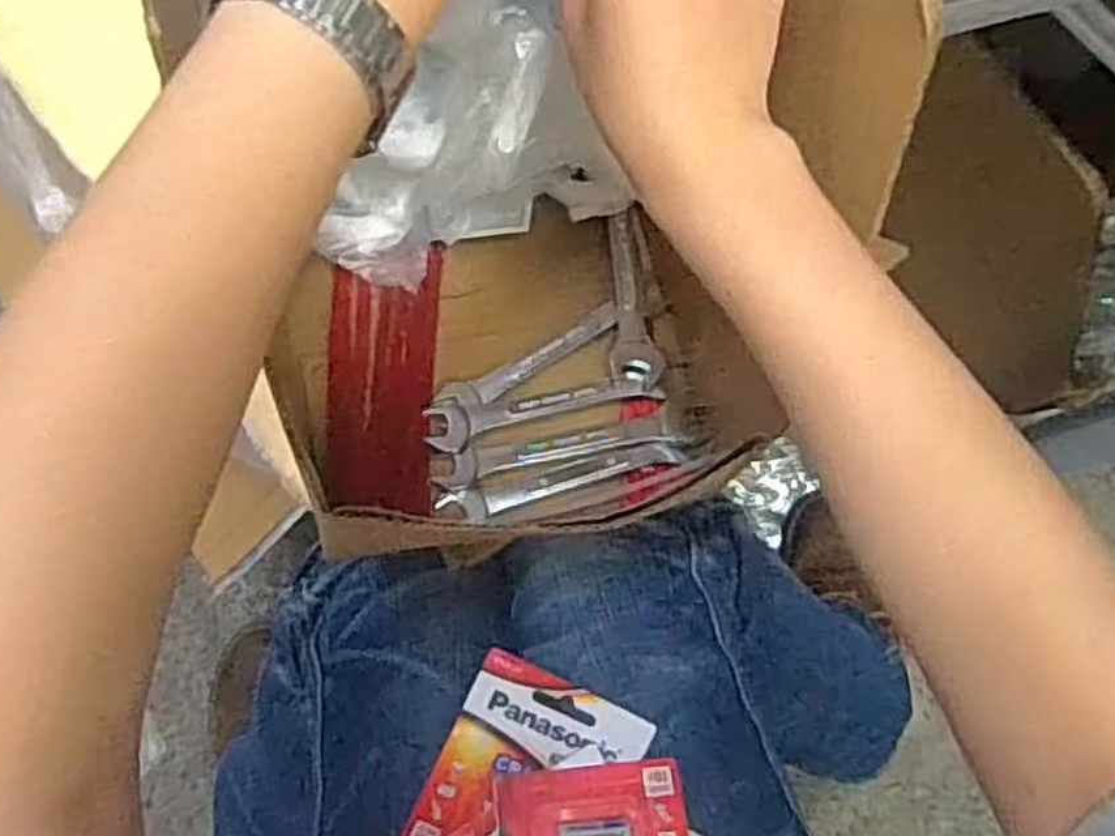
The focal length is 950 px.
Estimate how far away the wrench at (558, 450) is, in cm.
46.4
